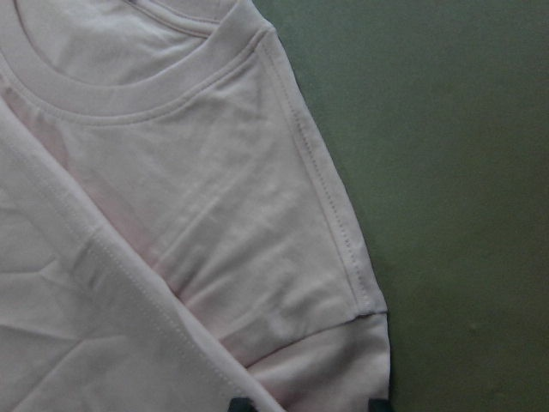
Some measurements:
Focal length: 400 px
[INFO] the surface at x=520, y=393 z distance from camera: 14.4 cm.
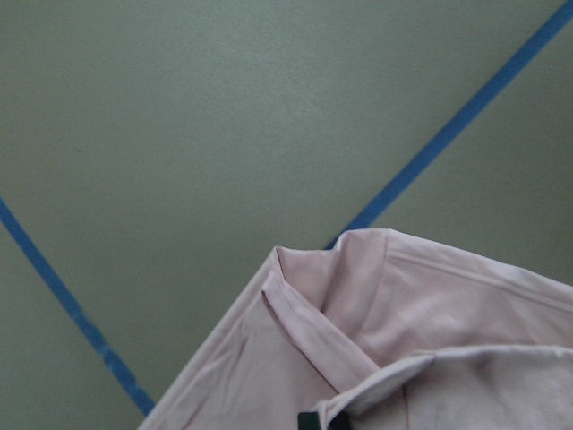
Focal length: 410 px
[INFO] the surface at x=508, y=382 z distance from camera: 21.5 cm.
